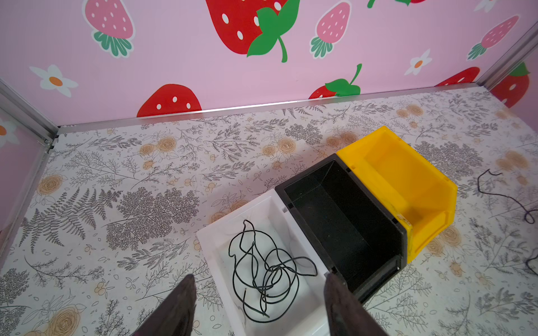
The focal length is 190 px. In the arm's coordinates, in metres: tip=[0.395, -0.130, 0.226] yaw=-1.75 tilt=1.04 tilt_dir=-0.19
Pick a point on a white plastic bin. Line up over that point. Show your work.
White plastic bin: at (266, 211)
Where the gripper would land: (257, 298)
Offset right in the picture ≈ 0.013 m
Offset up in the picture ≈ 0.111 m
Picture right, in the arm's axes = (cos(yaw), sin(yaw)) = (cos(-1.75), sin(-1.75)) = (-0.178, -0.984)
Picture up, in the arm's axes = (-sin(yaw), cos(yaw)) = (0.984, -0.178)
Move = offset right × picture right + offset up × picture up = 0.013 × (-0.178, -0.984) + 0.111 × (0.984, -0.178) = (0.107, -0.033) m
Goal = tip + move = (0.395, -0.130) + (0.107, -0.033) = (0.502, -0.163) m
Distance to move = √(0.107² + (-0.033)²) = 0.112 m
Lined up to begin with (within 0.02 m)? 0.112 ≥ 0.02, so no
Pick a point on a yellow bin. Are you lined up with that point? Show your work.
Yellow bin: at (408, 184)
Where the gripper would land: (257, 298)
Offset right in the picture ≈ 0.274 m
Offset up in the picture ≈ 0.163 m
Picture right, in the arm's axes = (cos(yaw), sin(yaw)) = (cos(-1.75), sin(-1.75)) = (-0.178, -0.984)
Picture up, in the arm's axes = (-sin(yaw), cos(yaw)) = (0.984, -0.178)
Move = offset right × picture right + offset up × picture up = 0.274 × (-0.178, -0.984) + 0.163 × (0.984, -0.178) = (0.112, -0.299) m
Goal = tip + move = (0.395, -0.130) + (0.112, -0.299) = (0.507, -0.429) m
Distance to move = √(0.112² + (-0.299)²) = 0.319 m
Lined up (within 0.02 m)? 0.319 ≥ 0.02, so no
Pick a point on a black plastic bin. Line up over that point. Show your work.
Black plastic bin: at (357, 237)
Where the gripper would land: (257, 298)
Offset right in the picture ≈ 0.171 m
Offset up in the picture ≈ 0.082 m
Picture right, in the arm's axes = (cos(yaw), sin(yaw)) = (cos(-1.75), sin(-1.75)) = (-0.178, -0.984)
Picture up, in the arm's axes = (-sin(yaw), cos(yaw)) = (0.984, -0.178)
Move = offset right × picture right + offset up × picture up = 0.171 × (-0.178, -0.984) + 0.082 × (0.984, -0.178) = (0.050, -0.183) m
Goal = tip + move = (0.395, -0.130) + (0.050, -0.183) = (0.445, -0.313) m
Distance to move = √(0.050² + (-0.183)²) = 0.190 m
Lined up to begin with (within 0.02 m)? 0.190 ≥ 0.02, so no
